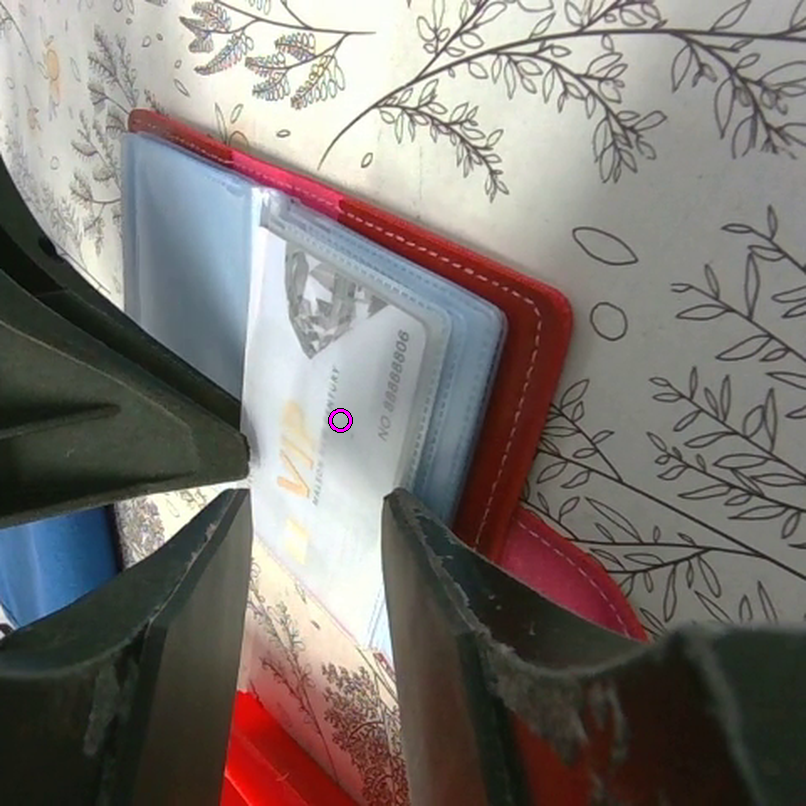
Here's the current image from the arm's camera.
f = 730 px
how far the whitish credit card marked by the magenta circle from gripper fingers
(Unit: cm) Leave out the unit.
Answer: 2.0
